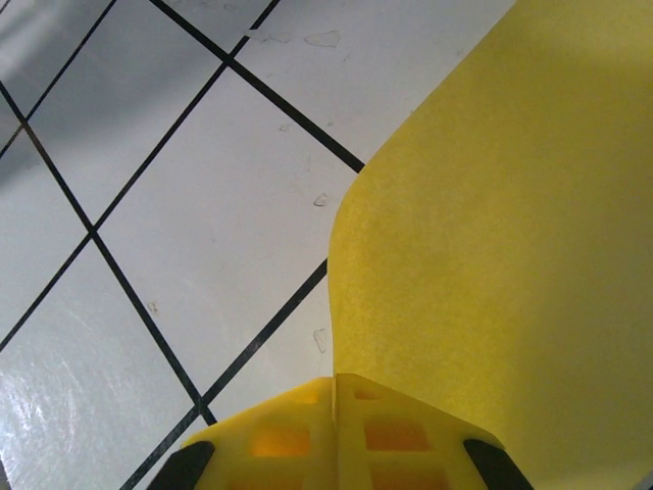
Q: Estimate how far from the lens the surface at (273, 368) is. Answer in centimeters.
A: 13.7
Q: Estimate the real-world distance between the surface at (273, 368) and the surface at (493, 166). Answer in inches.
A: 3.7
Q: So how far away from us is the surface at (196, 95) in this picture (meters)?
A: 0.179
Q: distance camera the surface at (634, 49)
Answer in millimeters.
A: 108
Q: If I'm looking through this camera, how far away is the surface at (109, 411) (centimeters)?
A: 16.2
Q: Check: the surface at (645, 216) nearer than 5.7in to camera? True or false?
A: True
